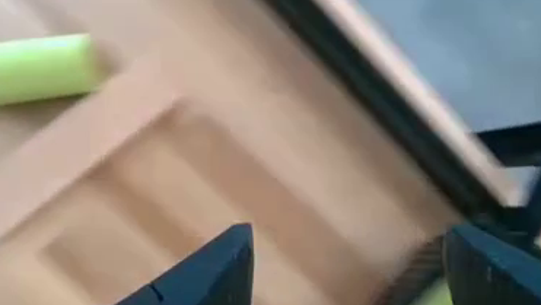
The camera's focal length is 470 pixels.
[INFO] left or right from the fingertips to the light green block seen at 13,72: left
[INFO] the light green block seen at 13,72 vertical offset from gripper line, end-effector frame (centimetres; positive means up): 1.7
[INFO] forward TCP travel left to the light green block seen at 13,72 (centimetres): 12.5
